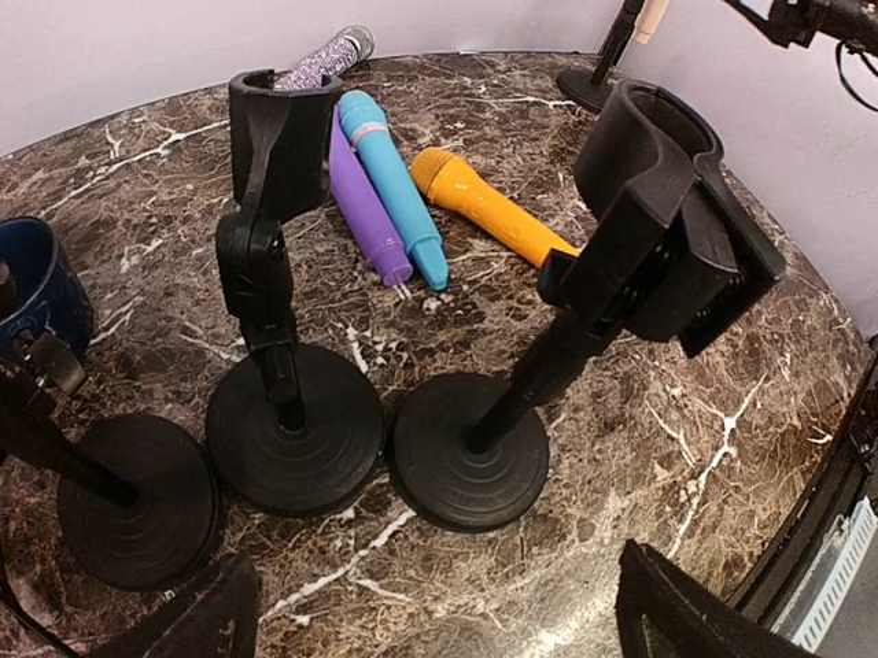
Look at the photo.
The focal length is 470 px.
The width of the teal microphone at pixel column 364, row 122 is three centimetres.
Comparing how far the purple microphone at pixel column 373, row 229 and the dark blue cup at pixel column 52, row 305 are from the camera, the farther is the purple microphone.
